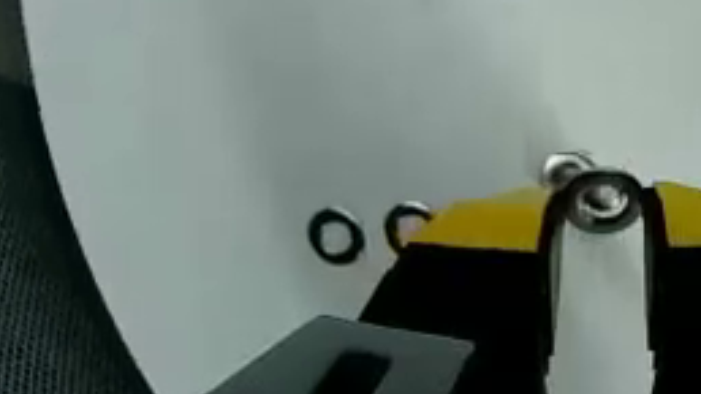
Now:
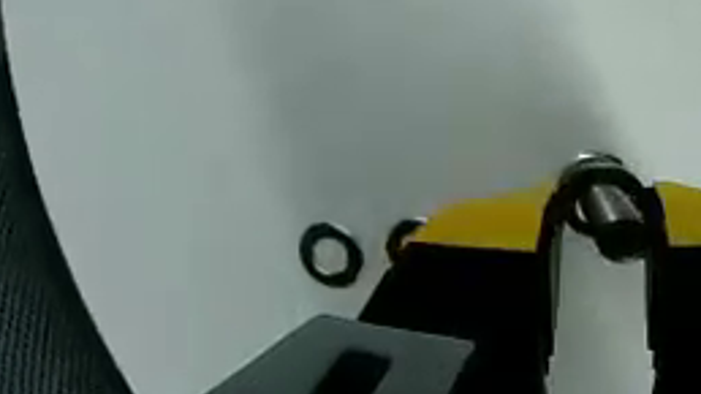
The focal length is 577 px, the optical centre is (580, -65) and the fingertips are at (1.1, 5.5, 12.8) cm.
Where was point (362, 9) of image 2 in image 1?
[362, 33]
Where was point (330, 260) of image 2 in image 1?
[336, 241]
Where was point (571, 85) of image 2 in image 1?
[543, 99]
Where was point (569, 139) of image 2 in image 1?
[543, 144]
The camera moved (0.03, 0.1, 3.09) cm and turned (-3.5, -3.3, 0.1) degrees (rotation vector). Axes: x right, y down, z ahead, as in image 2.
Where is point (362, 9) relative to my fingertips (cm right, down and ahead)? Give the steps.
Same point in image 1: (362, 33)
Lens distortion: large, but it mostly cancels out here
Corrected for the turn = (362, 33) rotated by (3.5, 3.3, -0.1) degrees = (401, -4)
Parallax in x = 401 - 362 = 39 px
Pixels from centre = 401 - 580 = -179 px
Depth = (focal length * move right - pixels from centre * move ahead) / parallax = (577 * 0.03 - (-179) * 3.09) / 39 = (17.31 - (-553.11)) / 39 = 570.42 / 39 = 14.6 cm
Right of the camera: about -5.8 cm
Down from the camera: about 2.0 cm
Offset = (right, down, depth) - fingertips = (-5.8, 2.0, 14.6) - (1.1, 5.5, 12.8) = (-6.9, -3.5, 1.8) cm
Is that point where the fingertips would close? no
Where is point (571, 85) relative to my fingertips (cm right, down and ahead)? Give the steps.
Same point in image 1: (543, 99)
Lens distortion: too large to triangulate
Estimated depth: about 15.2 cm
Right of the camera = (x - centre x) * depth / focal length = (571 - 580) * 15.2 / 577 = -0.2 cm
Down from the camera = (y - centre y) * depth / focal length = (85 - (-65)) * 15.2 / 577 = 4.0 cm
Offset = (right, down, depth) - fingertips = (-0.2, 4.0, 15.2) - (1.1, 5.5, 12.8) = (-1.3, -1.5, 2.4) cm
Is that point where the fingertips would close? no
